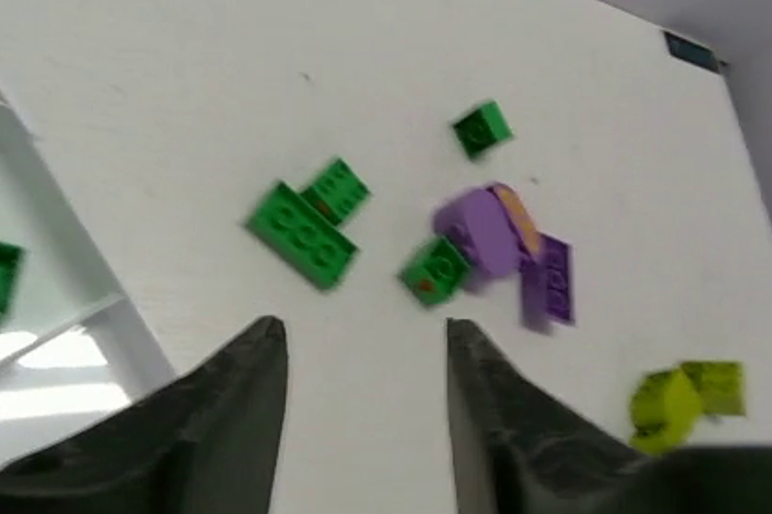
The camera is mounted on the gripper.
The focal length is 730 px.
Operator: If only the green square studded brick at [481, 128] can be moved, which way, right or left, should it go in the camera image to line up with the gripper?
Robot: left
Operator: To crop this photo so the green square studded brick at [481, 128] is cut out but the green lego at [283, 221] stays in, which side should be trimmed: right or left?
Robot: right
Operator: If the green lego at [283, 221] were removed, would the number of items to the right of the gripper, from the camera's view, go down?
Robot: no
